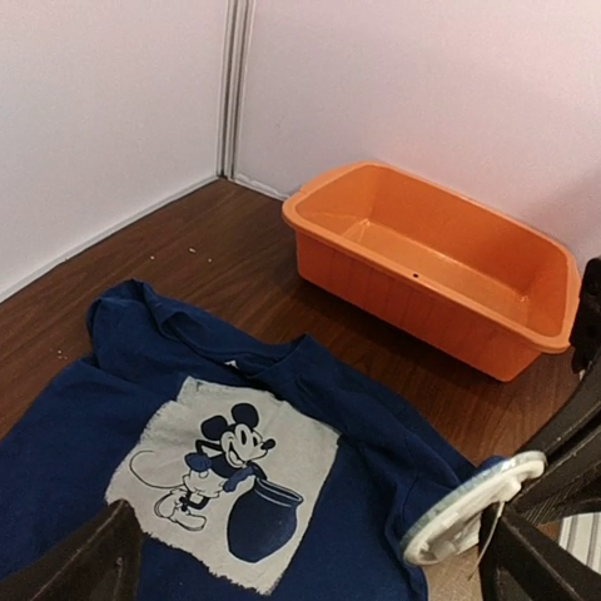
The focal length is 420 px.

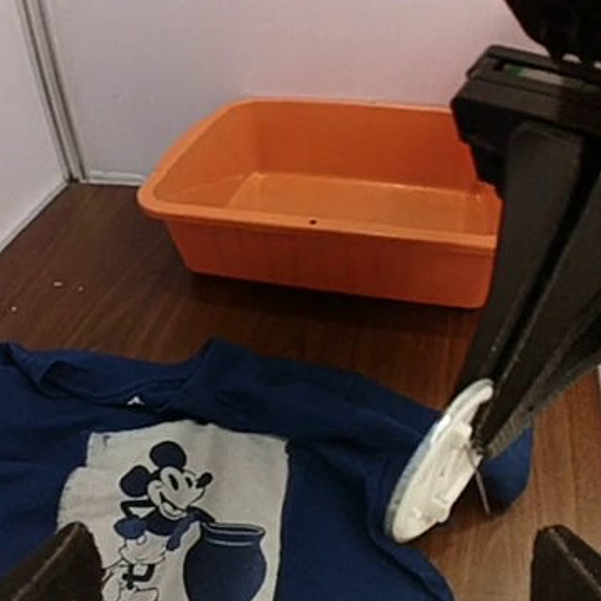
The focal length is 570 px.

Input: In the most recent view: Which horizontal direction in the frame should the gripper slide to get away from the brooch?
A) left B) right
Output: A) left
